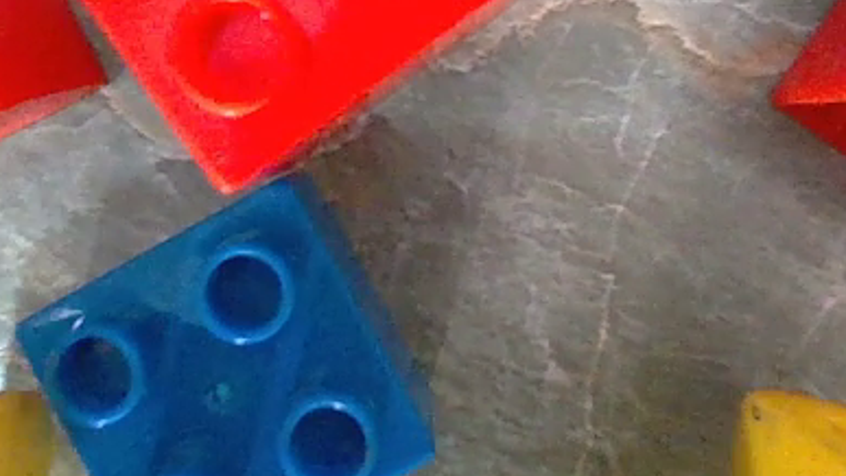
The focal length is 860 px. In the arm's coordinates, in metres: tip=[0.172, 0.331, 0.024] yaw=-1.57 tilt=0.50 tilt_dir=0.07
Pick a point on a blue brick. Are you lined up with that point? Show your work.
Blue brick: pixel (230, 381)
Going straight down, the gripper lands at: (394, 434)
Offset right in the image ≈ -0.016 m
Offset up in the image ≈ 0.008 m
Image right, in the arm's axes = (cos(yaw), sin(yaw)) = (cos(-1.57), sin(-1.57)) = (0.001, -1.000)
Image up, in the arm's axes = (-sin(yaw), cos(yaw)) = (1.000, 0.001)
Move = offset right * image right + offset up * image up = -0.016 * (0.001, -1.000) + 0.008 * (1.000, 0.001) = (0.008, 0.016) m
Goal = tip + move = (0.172, 0.331) + (0.008, 0.016) = (0.180, 0.347) m
Length of the move = sqrt(0.008^2 + 0.016^2) = 0.018 m
Lined up (within 0.02 m)? 0.018 < 0.02, so yes
